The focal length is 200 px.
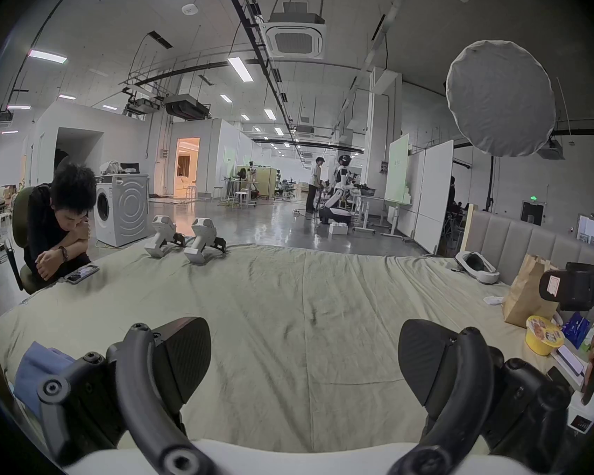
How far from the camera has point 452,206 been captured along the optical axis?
307.8 cm

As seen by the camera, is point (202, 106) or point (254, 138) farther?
point (254, 138)

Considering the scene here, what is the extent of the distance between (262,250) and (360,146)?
7138 mm

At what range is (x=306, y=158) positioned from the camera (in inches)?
274.80

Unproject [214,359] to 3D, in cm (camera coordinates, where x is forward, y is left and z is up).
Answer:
(32.7, 16.5, -24.2)

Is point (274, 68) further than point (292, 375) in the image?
Yes

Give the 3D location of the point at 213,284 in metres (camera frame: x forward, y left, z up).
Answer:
(0.609, 0.276, -0.155)

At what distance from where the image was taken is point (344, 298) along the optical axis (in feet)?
2.002

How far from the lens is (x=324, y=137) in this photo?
6994 mm

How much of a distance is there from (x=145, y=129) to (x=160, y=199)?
2735mm

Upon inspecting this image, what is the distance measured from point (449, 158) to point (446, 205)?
2.276 ft

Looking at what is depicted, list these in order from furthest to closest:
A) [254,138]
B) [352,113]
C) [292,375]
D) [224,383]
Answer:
[254,138]
[352,113]
[292,375]
[224,383]

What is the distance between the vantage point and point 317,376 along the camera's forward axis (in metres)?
0.320

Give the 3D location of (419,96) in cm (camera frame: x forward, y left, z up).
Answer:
(498.9, -434.8, 503.6)

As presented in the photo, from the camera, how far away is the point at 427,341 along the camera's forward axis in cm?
7.3

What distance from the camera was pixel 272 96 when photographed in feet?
19.362

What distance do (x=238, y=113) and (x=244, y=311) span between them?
810.7 cm

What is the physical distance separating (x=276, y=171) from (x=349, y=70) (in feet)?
14.307

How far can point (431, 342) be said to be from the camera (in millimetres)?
69

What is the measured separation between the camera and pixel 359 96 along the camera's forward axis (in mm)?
5519

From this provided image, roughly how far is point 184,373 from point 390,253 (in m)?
3.065

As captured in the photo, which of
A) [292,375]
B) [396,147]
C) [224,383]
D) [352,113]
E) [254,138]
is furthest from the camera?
[254,138]
